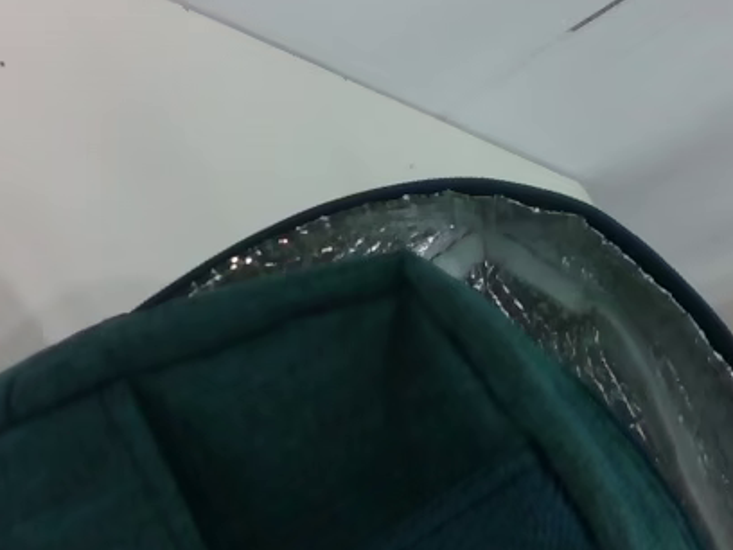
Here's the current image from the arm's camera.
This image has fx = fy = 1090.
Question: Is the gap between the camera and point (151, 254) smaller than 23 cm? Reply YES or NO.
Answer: NO

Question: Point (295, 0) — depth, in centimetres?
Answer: Roughly 53.5 cm from the viewpoint.

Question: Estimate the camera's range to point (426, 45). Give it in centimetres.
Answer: Somewhere near 61.3 cm.

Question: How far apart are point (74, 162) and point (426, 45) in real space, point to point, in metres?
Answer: Best guess: 0.259 m.

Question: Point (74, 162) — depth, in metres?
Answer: It's 0.414 m away.

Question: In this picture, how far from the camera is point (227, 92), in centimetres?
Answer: The camera is 52.4 cm from point (227, 92).

